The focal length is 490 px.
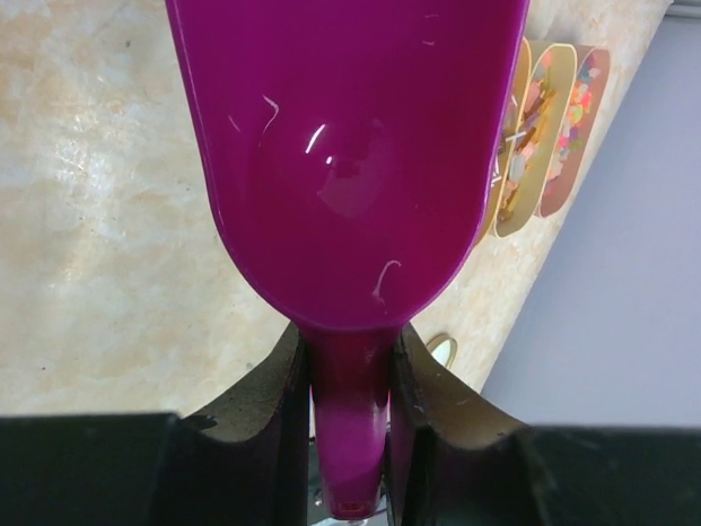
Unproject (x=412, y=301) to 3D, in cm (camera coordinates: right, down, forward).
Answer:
(1.3, 0.8, 10.4)

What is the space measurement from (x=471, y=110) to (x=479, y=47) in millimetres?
10

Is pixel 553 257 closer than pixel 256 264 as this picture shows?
No

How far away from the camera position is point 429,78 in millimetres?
83

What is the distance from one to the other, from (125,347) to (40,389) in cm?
4.6

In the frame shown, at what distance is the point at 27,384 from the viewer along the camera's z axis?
247 mm

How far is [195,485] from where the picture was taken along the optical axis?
1.66 inches

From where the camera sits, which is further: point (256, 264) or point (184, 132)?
point (184, 132)

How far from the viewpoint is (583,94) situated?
53.8 centimetres

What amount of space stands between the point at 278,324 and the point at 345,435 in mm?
236

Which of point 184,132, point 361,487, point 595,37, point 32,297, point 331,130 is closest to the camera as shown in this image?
point 331,130

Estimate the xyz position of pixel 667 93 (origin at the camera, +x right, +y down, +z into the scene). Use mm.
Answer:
(507, -272, 770)

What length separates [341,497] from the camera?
0.164 m

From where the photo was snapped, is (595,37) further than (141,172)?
Yes

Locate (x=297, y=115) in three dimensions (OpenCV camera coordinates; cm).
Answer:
(-0.9, -2.6, 8.6)

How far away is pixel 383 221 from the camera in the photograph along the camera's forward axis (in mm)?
95

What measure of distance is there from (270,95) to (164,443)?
0.213ft

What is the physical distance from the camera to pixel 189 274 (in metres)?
0.293

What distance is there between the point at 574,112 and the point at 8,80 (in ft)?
1.730

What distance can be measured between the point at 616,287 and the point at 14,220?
31.35 inches

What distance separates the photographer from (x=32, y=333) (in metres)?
0.239

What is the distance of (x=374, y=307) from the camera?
4.10 inches

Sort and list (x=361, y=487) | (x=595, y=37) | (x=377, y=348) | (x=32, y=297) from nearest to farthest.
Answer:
(x=377, y=348), (x=361, y=487), (x=32, y=297), (x=595, y=37)
